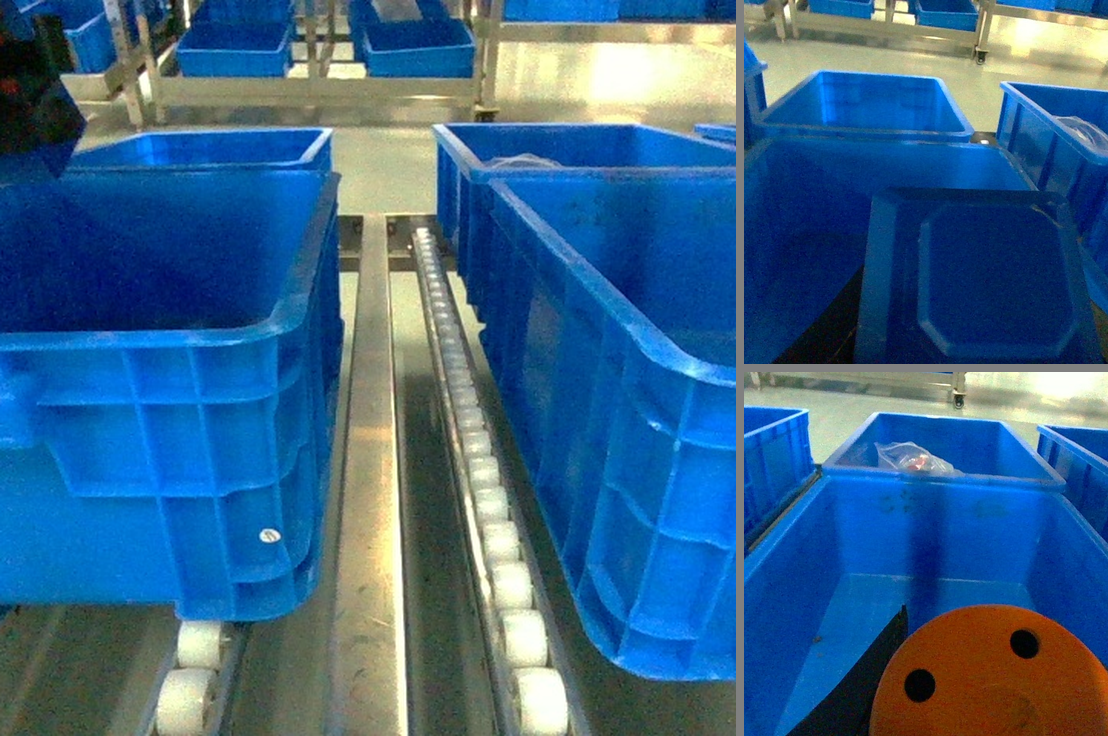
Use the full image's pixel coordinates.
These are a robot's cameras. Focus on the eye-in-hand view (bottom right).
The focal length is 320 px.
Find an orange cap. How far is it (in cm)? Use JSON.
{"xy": [1001, 675], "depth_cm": 6.1}
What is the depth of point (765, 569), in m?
0.256
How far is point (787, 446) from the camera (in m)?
0.714
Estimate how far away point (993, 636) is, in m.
0.065
